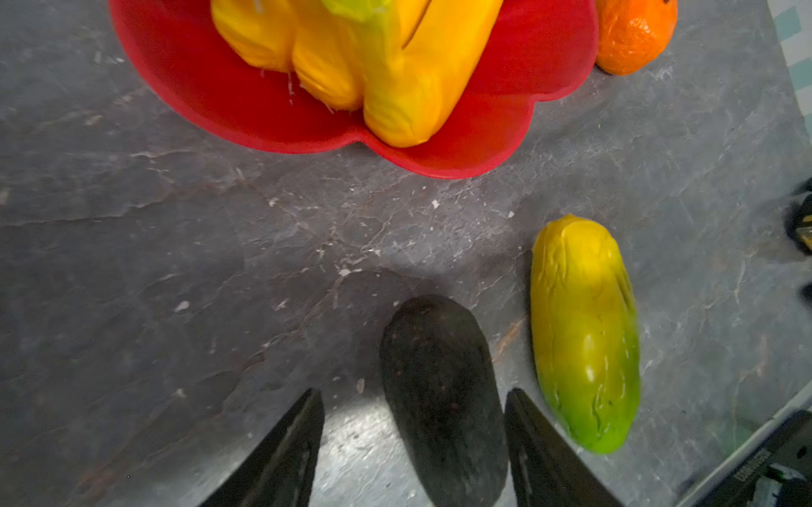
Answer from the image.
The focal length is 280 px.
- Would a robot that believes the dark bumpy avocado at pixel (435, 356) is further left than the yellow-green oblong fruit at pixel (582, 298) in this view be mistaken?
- No.
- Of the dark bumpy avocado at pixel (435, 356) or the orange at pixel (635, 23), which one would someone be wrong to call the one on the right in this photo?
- The dark bumpy avocado.
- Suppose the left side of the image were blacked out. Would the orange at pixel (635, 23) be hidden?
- No.
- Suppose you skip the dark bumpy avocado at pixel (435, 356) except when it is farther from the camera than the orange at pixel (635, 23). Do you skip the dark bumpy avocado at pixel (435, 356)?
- Yes.
